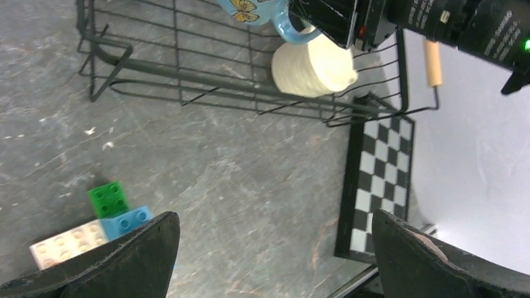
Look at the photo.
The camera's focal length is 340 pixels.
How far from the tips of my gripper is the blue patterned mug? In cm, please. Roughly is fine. About 26 centimetres
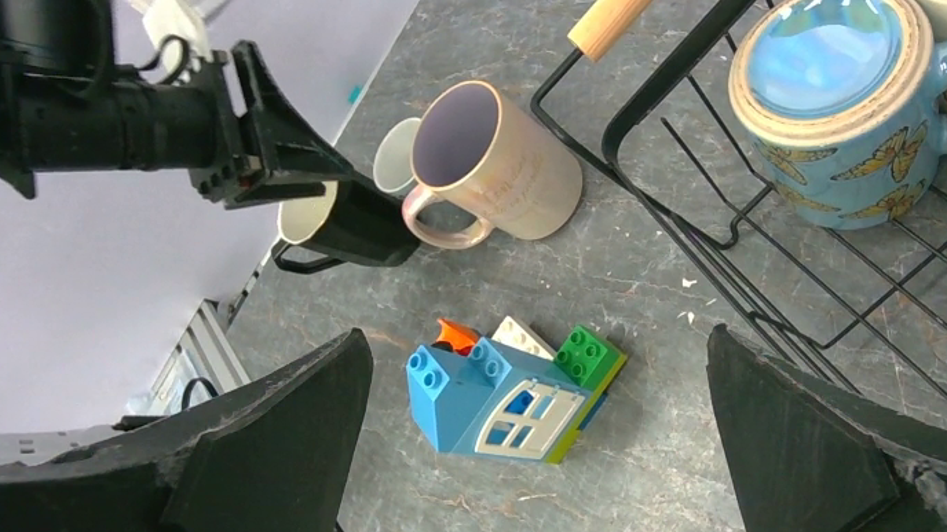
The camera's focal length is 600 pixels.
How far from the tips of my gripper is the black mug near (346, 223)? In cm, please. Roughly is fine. About 41 centimetres
